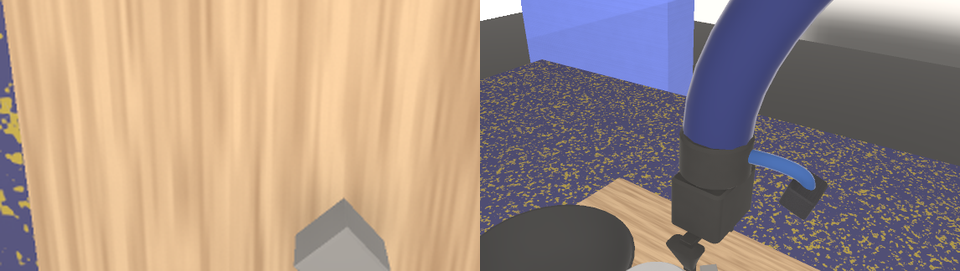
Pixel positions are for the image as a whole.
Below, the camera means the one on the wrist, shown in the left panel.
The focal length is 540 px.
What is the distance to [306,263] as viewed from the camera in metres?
0.152

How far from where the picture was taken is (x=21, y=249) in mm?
187

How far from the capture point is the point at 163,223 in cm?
17.6

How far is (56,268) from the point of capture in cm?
18.7

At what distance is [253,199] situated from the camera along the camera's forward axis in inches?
6.66

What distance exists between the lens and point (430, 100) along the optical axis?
5.96 inches

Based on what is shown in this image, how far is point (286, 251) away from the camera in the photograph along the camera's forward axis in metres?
0.174

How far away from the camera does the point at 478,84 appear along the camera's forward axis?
0.148 metres
